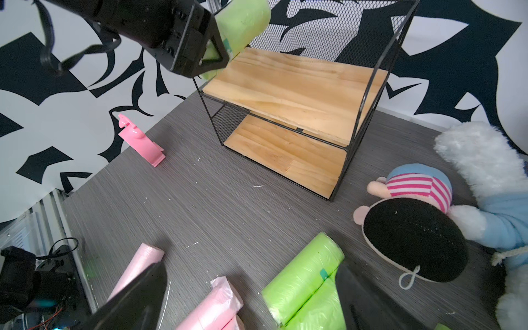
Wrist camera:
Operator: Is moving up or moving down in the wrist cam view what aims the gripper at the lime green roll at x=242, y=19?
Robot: Head up to aim at the lime green roll at x=242, y=19.
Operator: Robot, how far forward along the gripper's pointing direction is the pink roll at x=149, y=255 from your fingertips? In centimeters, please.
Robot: That'd be 18.0 cm.
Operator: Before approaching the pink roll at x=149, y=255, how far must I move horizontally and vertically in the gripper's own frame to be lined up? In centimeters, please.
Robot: The in-plane displacement from the gripper axis to the pink roll at x=149, y=255 amounts to 20.1 cm left and 20.9 cm down.
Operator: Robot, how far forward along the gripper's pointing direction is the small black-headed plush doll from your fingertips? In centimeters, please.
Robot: Roughly 11.5 cm.
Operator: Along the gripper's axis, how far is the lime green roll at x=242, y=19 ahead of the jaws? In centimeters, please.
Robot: It's 24.9 cm.
